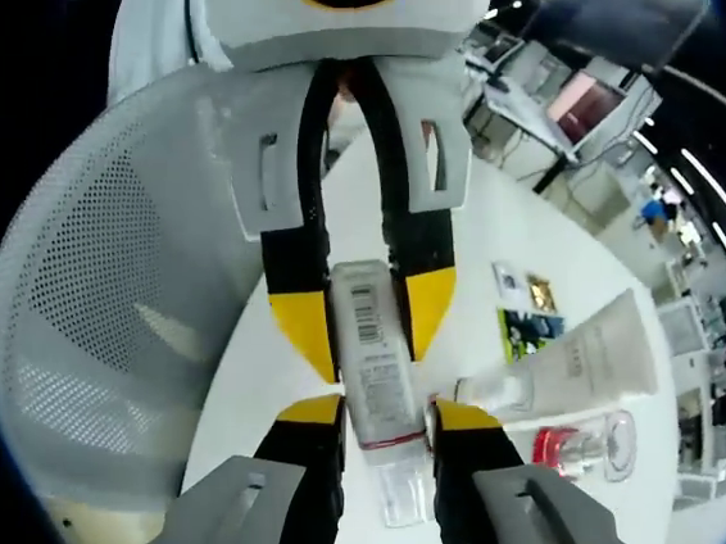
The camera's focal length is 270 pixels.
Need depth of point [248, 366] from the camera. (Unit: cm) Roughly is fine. It's about 20 centimeters away.
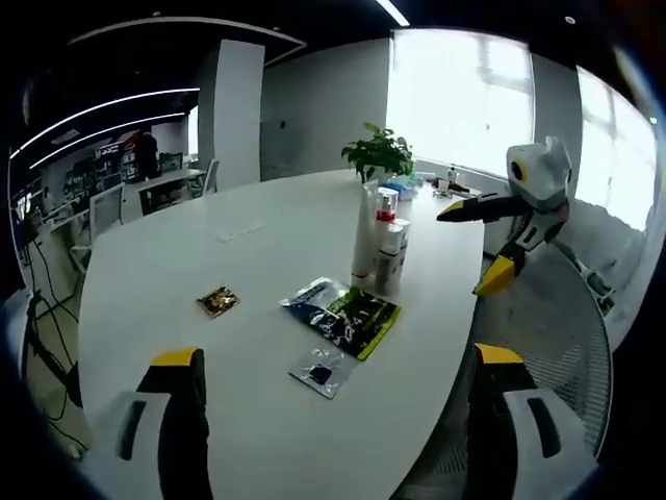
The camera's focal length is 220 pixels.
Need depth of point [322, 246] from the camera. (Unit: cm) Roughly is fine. It's about 53 centimeters away.
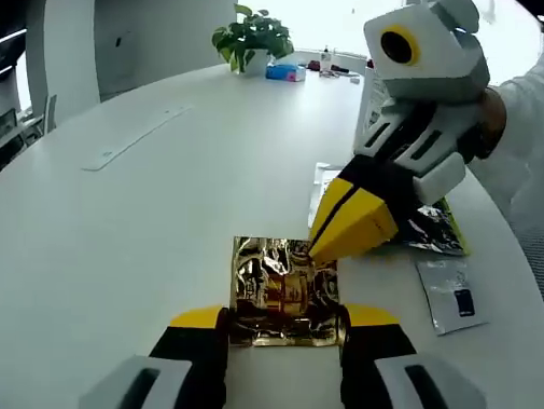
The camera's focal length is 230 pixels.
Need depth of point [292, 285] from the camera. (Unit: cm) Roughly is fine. It's about 13 centimeters away.
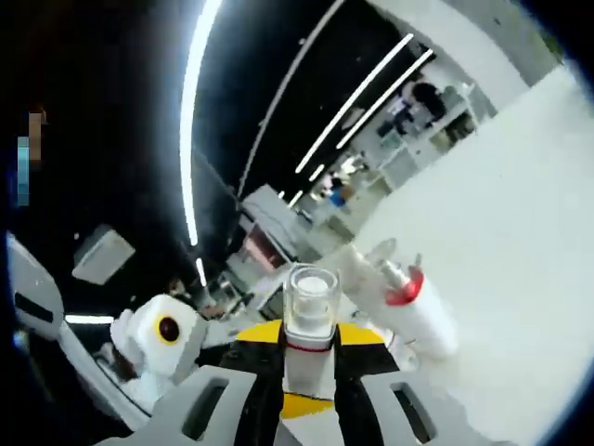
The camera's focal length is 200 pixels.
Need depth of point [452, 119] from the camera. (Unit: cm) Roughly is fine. It's about 154 centimeters away.
